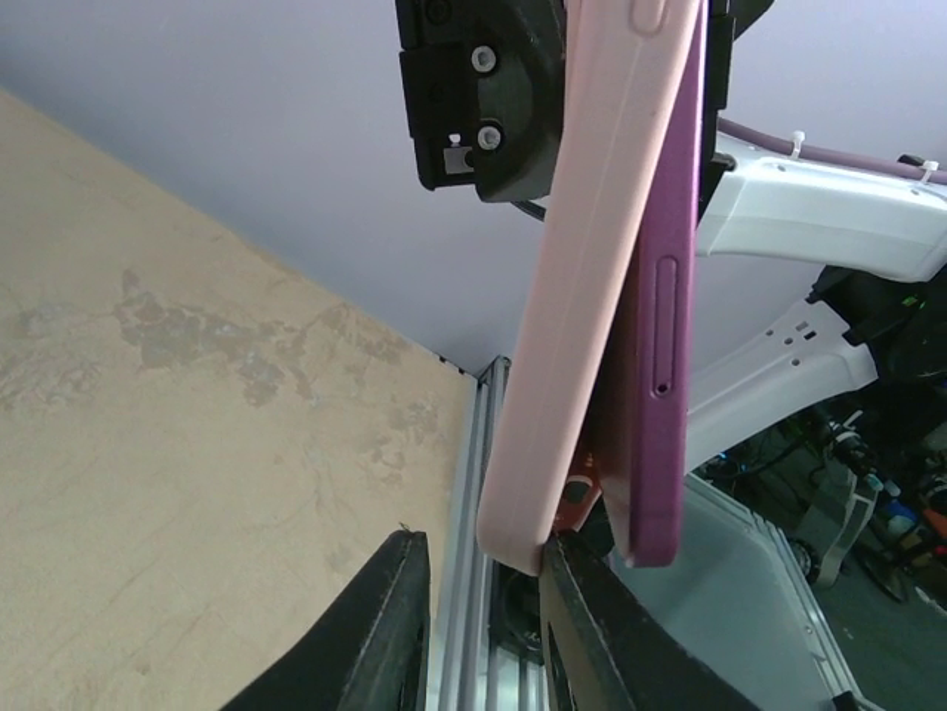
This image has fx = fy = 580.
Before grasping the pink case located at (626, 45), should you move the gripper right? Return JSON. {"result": true}
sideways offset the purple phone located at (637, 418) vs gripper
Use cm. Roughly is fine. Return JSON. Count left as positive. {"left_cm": -2}
